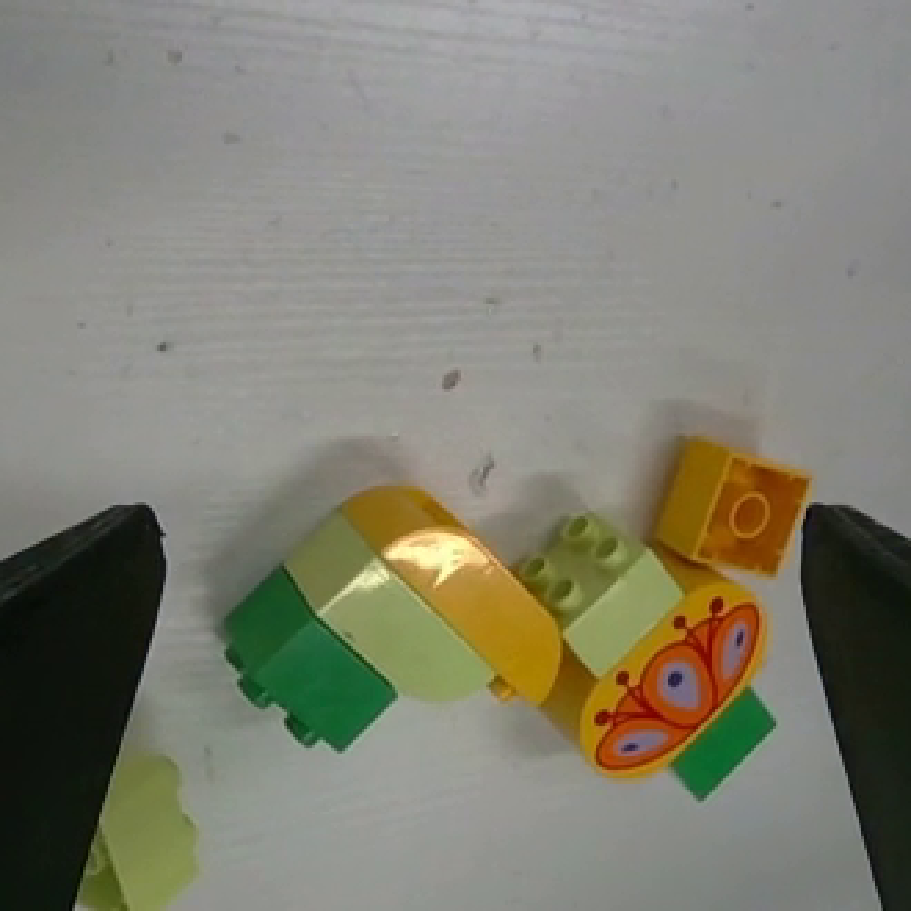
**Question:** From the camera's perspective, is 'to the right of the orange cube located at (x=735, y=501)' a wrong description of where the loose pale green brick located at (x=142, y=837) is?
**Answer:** yes

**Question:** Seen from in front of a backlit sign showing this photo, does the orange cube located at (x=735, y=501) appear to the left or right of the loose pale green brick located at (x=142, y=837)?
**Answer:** right

